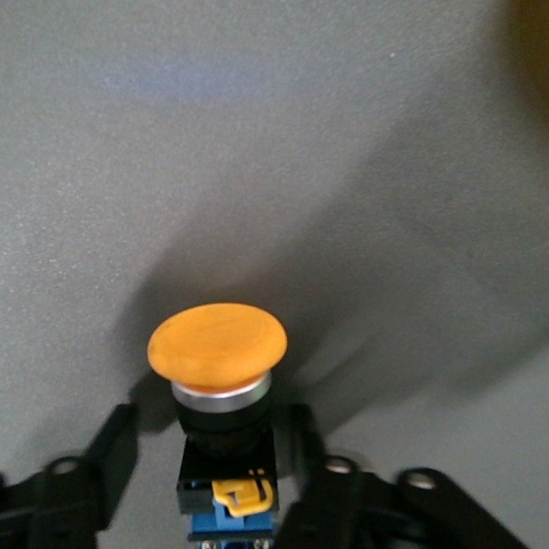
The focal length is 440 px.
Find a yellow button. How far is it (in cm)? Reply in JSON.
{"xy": [213, 348], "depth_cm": 11.9}
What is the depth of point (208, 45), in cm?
11.6
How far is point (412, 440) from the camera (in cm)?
15.8
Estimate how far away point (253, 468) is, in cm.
12.3
